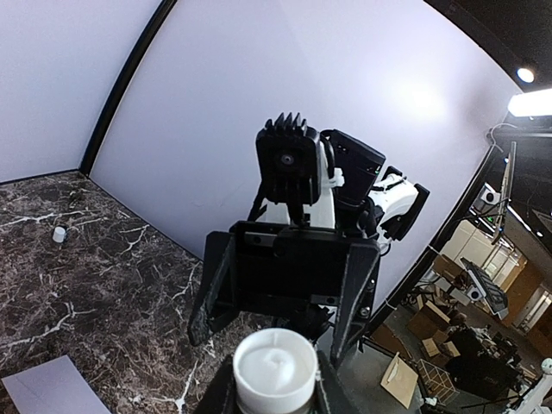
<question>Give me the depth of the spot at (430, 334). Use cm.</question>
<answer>300.1 cm</answer>
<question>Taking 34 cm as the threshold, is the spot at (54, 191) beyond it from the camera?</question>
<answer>Yep</answer>
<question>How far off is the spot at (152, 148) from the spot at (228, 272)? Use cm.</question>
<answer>71.1 cm</answer>
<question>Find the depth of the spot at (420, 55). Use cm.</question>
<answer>64.0 cm</answer>
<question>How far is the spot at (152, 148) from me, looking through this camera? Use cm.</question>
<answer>79.8 cm</answer>
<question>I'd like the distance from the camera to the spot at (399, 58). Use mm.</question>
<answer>651 mm</answer>
